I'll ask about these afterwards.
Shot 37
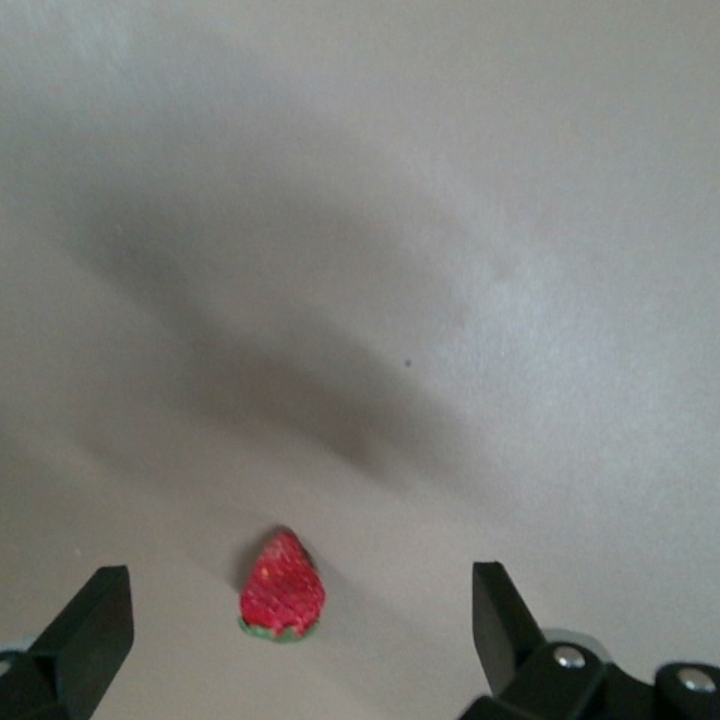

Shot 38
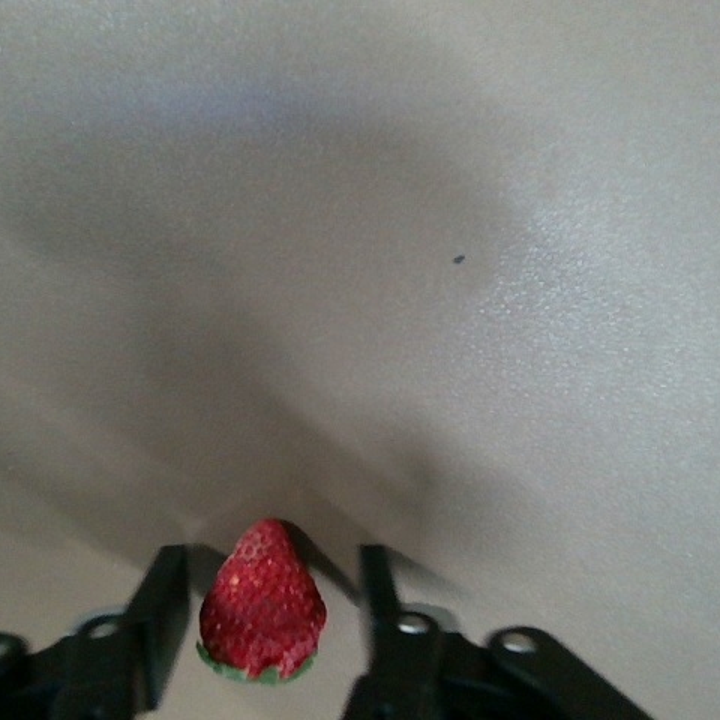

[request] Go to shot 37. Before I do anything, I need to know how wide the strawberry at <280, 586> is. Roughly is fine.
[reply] approximately 1 in
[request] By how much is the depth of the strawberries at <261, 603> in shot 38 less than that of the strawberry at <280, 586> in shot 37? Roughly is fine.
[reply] 3 in
